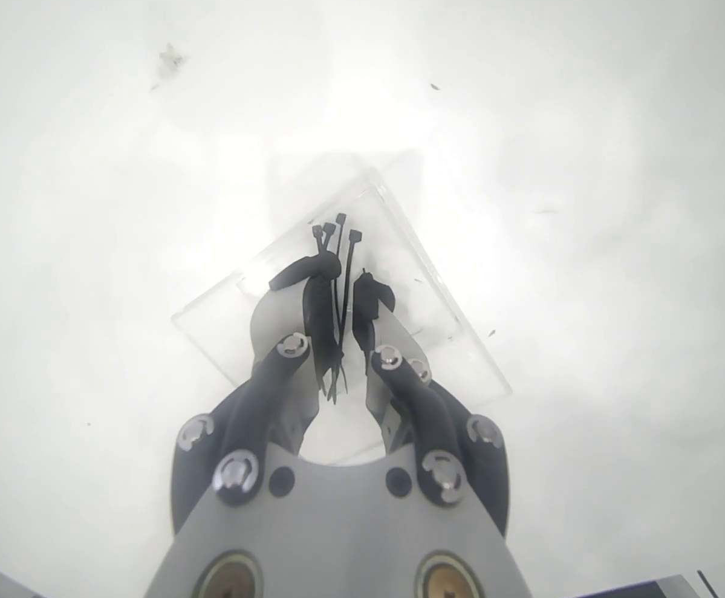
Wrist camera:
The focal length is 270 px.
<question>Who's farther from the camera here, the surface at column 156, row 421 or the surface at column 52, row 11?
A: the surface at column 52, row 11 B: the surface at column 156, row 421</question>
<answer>B</answer>
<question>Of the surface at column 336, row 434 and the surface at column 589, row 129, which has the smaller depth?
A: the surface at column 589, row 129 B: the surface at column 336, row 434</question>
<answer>A</answer>
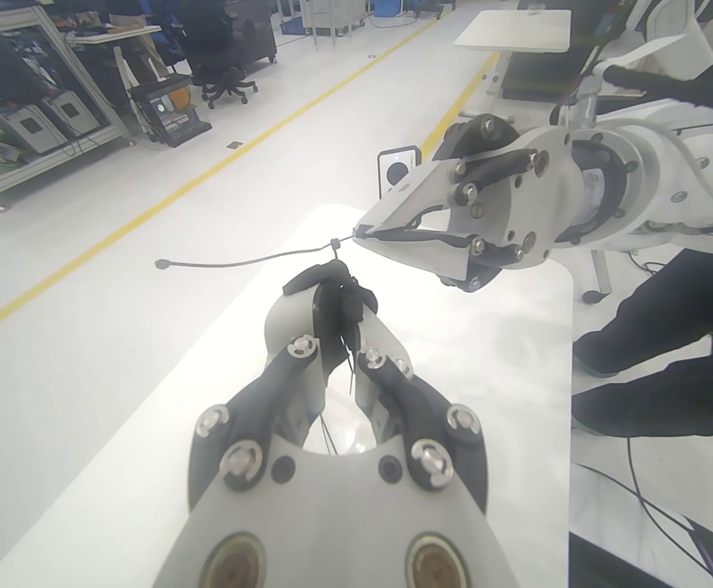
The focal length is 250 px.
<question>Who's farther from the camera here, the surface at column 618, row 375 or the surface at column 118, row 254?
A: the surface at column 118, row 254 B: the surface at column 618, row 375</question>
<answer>A</answer>
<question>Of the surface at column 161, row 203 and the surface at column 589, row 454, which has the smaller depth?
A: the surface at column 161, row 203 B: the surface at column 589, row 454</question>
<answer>B</answer>
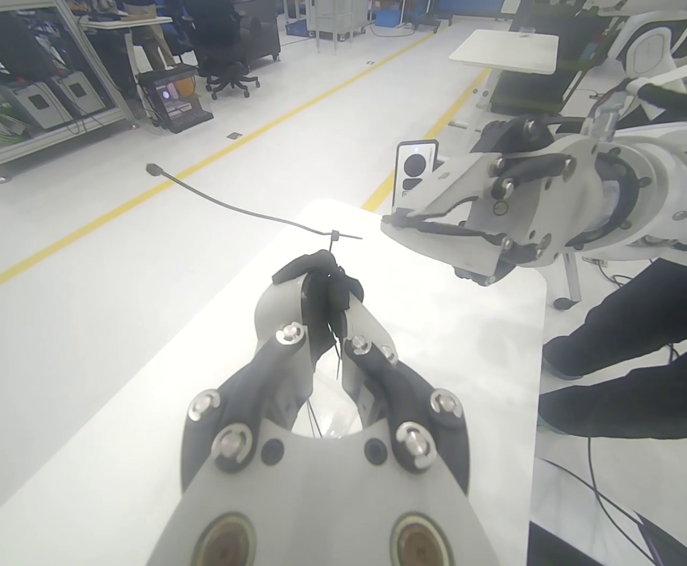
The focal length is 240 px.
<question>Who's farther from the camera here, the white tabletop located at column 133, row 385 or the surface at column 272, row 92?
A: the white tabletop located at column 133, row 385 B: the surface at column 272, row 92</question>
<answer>B</answer>
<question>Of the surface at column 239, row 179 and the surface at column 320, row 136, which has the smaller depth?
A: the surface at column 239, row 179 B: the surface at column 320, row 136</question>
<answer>A</answer>
